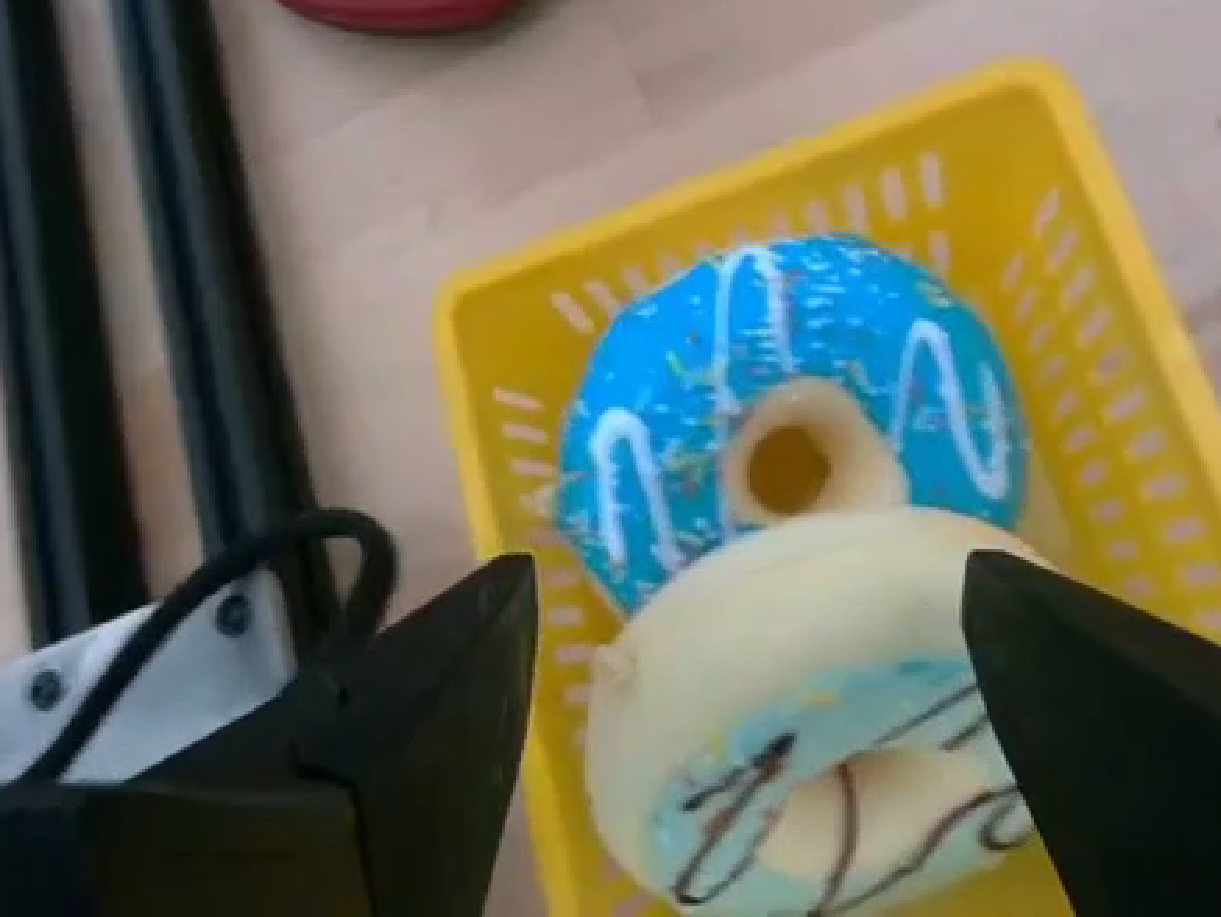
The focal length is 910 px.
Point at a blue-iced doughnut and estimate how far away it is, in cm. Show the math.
Position in the image: (812, 321)
Edge pixels: (562, 460), (1002, 357)
Span in pixels = √((1002 - 562)² + (460 - 357)²) = 452 px
True span ≈ 7.9 cm
Distance = focal length · true span / span in pixels = 910 · 7.9 / 452 = 15.9 cm
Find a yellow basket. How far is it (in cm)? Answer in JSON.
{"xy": [968, 174], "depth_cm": 16.2}
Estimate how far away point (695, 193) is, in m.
0.166
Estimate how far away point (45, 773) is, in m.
0.137
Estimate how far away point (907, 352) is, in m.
0.152
